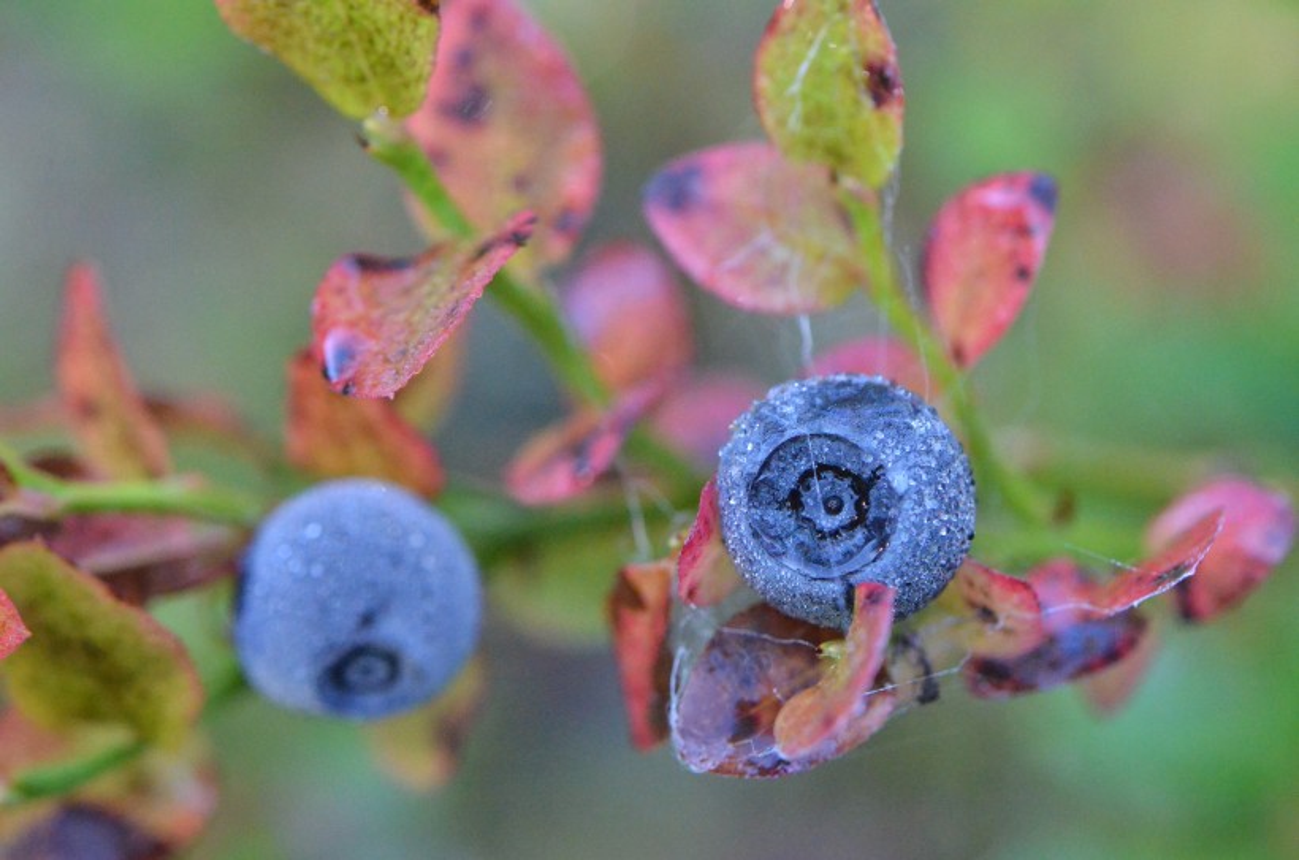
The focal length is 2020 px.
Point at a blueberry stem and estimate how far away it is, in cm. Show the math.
Pixel: (517, 295)
Opposite edges: (368, 121), (694, 488)
Span in pixels = sqrt((694 - 368)^2 + (488 - 121)^2) = 491 px
Physical span: about 1.6 cm
Distance = focal length * physical span / span in pixels = 2020 * 1.6 / 491 = 6.6 cm
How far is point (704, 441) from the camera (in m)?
0.091
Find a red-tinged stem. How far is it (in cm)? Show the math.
Pixel: (938, 365)
Opposite edges: (843, 194), (1033, 523)
Span in pixels = sqrt((1033 - 843)^2 + (523 - 194)^2) = 380 px
Physical span: about 1.2 cm
Distance = focal length * physical span / span in pixels = 2020 * 1.2 / 380 = 6.4 cm
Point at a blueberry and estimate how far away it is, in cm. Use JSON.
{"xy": [845, 498], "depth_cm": 5.4}
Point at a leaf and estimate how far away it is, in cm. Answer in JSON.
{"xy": [756, 228], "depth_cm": 6.6}
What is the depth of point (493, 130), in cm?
7.2
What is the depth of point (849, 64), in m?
0.060
